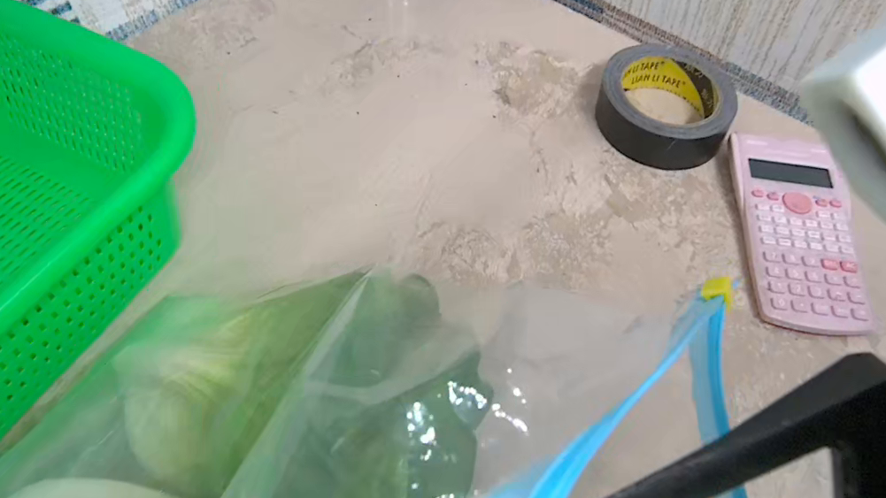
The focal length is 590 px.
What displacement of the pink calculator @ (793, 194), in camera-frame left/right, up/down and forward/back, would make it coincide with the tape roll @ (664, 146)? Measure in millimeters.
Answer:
95mm to the left, 34mm up, 4mm forward
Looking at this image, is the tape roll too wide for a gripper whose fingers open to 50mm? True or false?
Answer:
true
